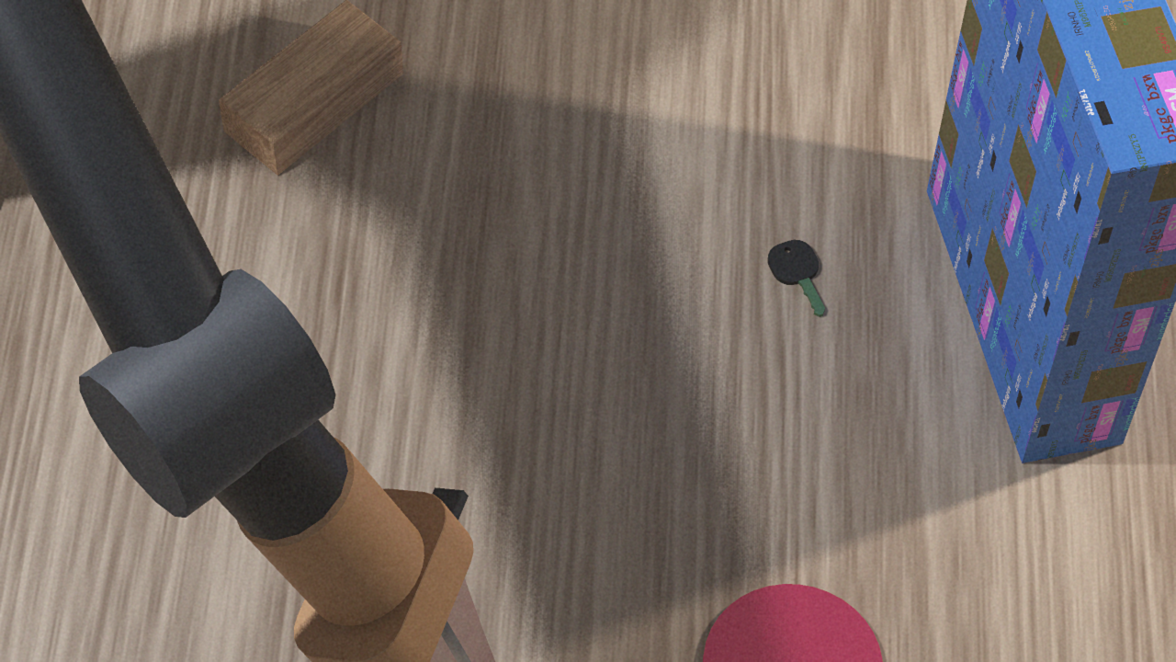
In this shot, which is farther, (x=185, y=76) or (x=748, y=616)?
(x=185, y=76)

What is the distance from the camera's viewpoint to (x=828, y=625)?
1.461 metres

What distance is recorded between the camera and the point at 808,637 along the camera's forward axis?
1.457 meters

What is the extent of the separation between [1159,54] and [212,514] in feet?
1.873

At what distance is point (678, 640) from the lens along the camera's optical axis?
145.9 centimetres

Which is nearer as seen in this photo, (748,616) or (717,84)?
(748,616)

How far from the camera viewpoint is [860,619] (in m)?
1.463

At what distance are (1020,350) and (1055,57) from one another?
0.688ft

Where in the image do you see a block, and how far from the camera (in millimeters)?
[311, 86], 1611 millimeters

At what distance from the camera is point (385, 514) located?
3.773 feet

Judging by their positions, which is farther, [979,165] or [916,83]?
[916,83]

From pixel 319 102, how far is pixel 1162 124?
53.6cm

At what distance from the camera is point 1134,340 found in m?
1.426

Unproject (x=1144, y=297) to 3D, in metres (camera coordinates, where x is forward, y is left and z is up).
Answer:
(1.389, -0.287, 0.017)

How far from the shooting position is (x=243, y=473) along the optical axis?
1.084 metres

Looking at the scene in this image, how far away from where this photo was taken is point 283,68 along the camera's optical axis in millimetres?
1618

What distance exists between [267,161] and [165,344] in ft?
1.848

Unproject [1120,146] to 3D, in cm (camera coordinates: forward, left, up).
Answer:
(128.9, -25.5, 8.8)
